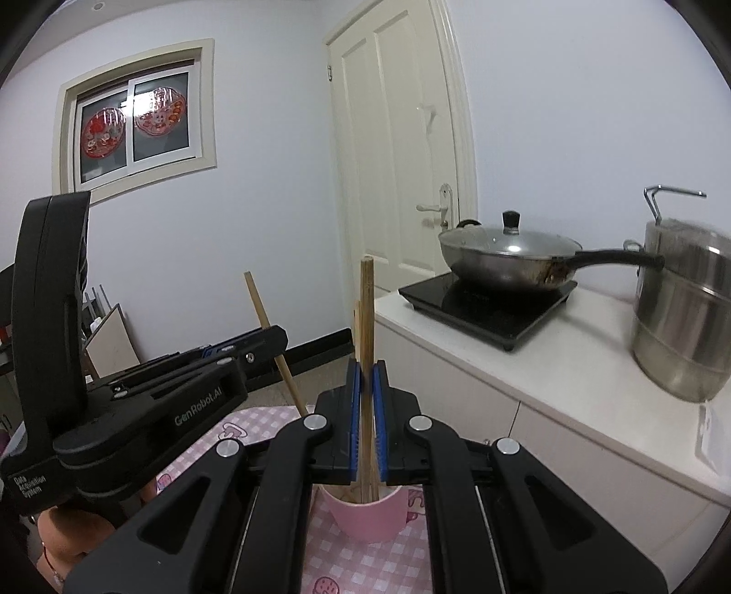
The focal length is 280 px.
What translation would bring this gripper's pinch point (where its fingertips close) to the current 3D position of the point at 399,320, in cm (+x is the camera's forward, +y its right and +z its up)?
(42.7, 6.8, -0.8)

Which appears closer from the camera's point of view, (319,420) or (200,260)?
(319,420)

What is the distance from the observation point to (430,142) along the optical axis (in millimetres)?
910

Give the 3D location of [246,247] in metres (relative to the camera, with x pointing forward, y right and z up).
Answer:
(1.450, -0.647, 0.279)

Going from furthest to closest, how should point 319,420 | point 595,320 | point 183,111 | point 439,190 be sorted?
point 183,111
point 439,190
point 595,320
point 319,420

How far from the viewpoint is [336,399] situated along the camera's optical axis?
92mm

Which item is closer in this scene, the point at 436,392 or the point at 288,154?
the point at 436,392

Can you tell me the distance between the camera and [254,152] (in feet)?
4.323

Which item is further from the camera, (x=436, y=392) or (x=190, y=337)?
(x=190, y=337)

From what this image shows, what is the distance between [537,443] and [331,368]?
150.7cm

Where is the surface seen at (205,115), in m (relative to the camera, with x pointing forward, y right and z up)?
(1.108, -0.849, 0.978)

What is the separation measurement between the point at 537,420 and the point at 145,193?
172.2cm

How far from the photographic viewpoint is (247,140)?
1.275m

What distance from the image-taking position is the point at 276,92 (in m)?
1.254

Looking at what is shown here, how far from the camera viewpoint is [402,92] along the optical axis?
92.2cm

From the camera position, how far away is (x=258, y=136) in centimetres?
129.7

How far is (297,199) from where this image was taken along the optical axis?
1.523m

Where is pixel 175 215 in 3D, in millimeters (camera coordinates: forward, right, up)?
(1195, -984, 431)

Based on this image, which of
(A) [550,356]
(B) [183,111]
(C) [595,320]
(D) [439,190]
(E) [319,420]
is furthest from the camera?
(B) [183,111]

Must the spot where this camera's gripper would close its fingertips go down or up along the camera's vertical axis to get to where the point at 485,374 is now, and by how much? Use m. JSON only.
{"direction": "down", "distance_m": 0.075}

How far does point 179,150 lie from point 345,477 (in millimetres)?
1722

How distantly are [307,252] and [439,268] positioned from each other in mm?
858

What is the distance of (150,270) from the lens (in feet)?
3.887

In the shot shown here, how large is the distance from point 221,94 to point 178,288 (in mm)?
1102

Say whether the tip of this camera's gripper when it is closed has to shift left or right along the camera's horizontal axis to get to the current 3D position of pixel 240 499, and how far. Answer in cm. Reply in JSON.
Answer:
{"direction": "left", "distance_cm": 3.2}

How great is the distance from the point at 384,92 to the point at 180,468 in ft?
4.607

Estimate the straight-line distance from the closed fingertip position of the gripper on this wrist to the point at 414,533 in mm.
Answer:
239
